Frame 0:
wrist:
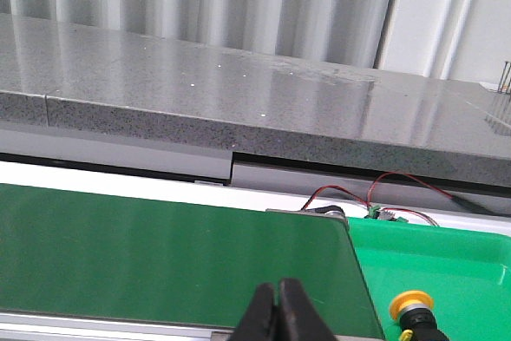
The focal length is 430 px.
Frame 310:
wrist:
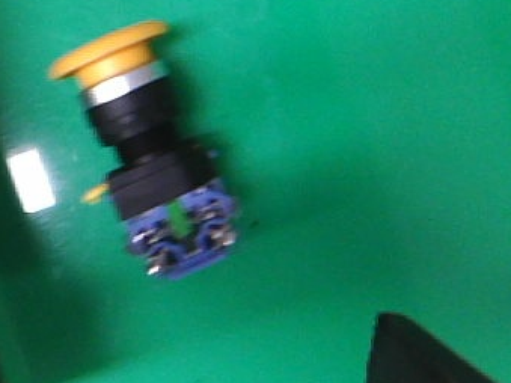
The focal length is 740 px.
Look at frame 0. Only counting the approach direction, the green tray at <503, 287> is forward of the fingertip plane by 12 in.
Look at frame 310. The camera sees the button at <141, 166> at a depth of 9 in.
